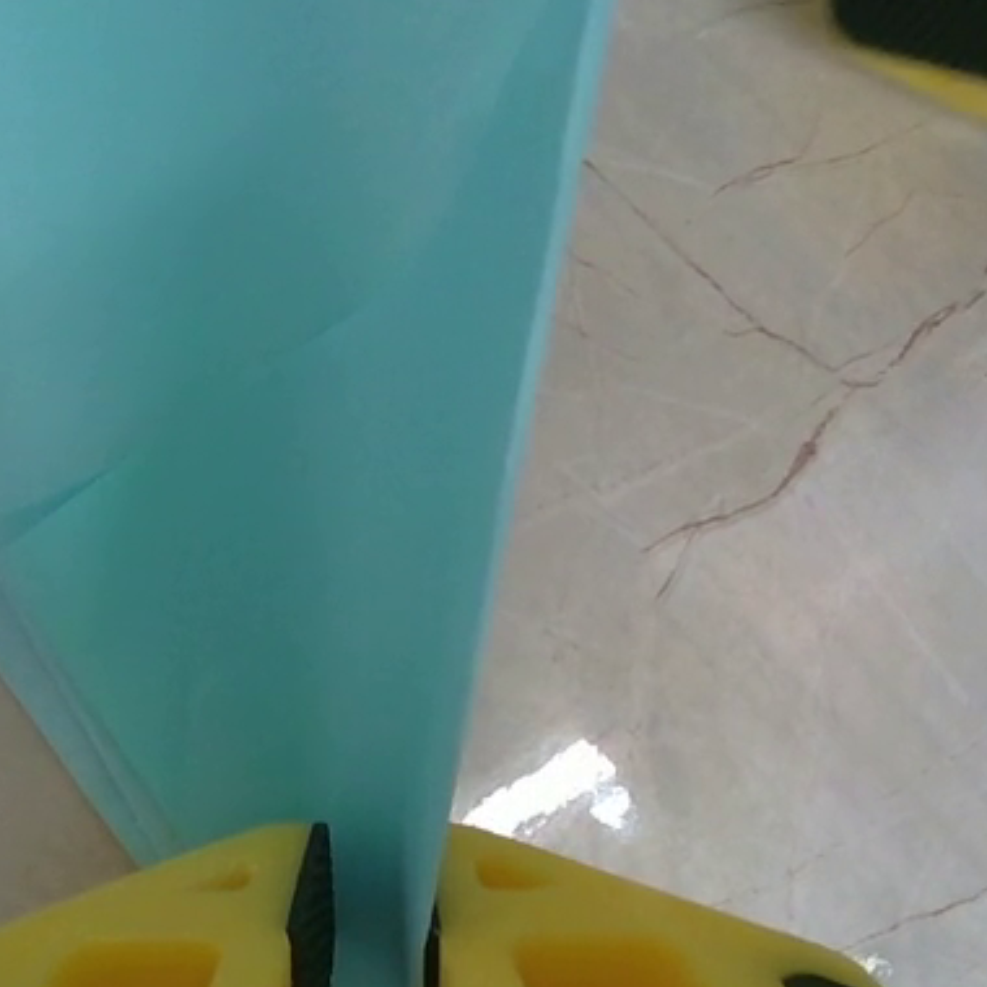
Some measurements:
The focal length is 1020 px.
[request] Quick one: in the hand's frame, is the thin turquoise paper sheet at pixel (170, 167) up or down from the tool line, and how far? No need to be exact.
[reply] Move the gripper 6cm up.
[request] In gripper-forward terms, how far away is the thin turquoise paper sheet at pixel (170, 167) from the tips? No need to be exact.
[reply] Around 2cm to go.
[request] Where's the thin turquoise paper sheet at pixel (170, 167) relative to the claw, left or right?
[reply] Confirmed: left.
